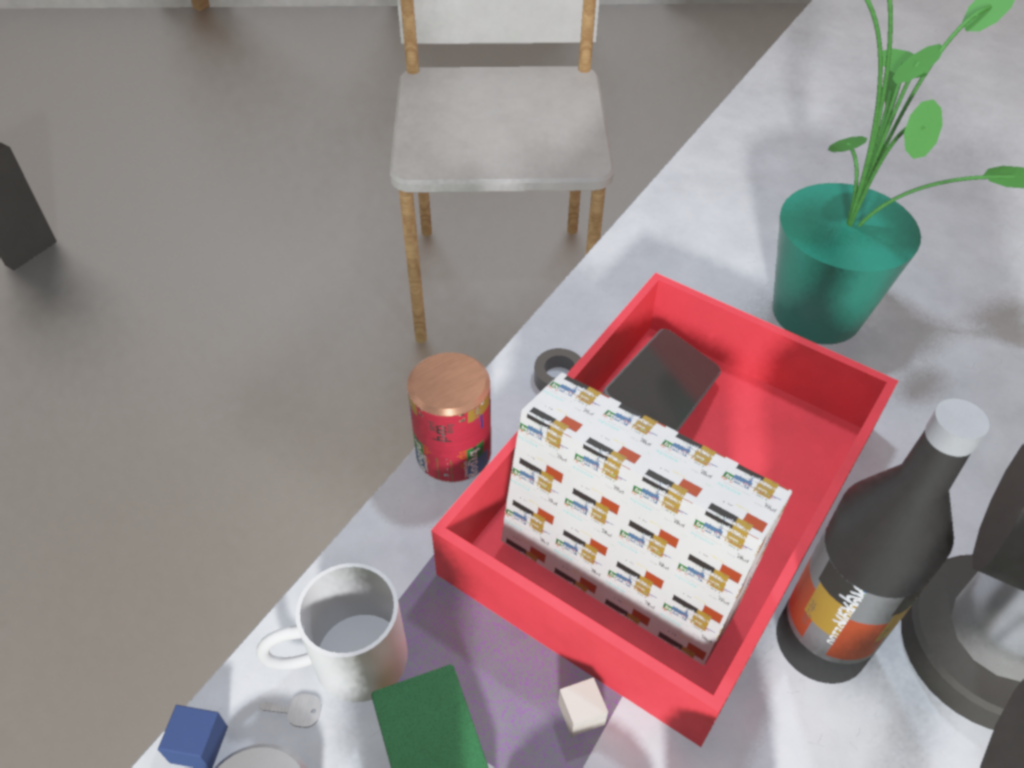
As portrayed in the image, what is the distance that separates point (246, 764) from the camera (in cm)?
64.5

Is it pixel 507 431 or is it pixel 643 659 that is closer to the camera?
pixel 643 659

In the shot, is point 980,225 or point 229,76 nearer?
point 980,225

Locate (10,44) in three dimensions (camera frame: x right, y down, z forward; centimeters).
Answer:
(-164.7, -111.5, 291.6)

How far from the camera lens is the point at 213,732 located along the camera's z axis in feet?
2.192

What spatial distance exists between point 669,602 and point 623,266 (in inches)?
18.31

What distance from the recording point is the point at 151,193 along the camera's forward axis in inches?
95.02

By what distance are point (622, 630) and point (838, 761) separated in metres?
0.190

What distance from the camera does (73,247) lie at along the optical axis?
2268 mm

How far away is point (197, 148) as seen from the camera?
254.9cm

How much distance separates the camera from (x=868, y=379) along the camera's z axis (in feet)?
2.772

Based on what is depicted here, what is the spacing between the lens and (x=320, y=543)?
1.716 meters

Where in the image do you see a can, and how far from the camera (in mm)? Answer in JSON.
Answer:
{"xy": [451, 416], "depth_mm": 767}

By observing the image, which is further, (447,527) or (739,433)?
(739,433)

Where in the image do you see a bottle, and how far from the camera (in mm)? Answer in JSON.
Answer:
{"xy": [879, 552], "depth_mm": 582}

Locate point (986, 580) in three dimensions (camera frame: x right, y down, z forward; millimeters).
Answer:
(358, 148, 671)

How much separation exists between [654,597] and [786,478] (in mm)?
219

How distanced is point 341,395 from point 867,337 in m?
1.247

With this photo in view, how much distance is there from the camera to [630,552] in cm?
69.9
